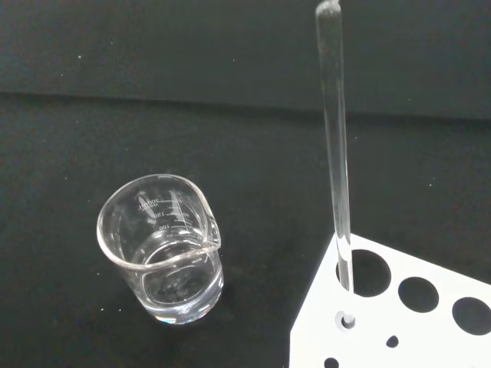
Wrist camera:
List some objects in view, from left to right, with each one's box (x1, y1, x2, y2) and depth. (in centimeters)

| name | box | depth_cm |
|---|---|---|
| glass beaker | [97, 174, 223, 324] | 34.7 |
| glass stirring rod | [316, 0, 354, 328] | 14.8 |

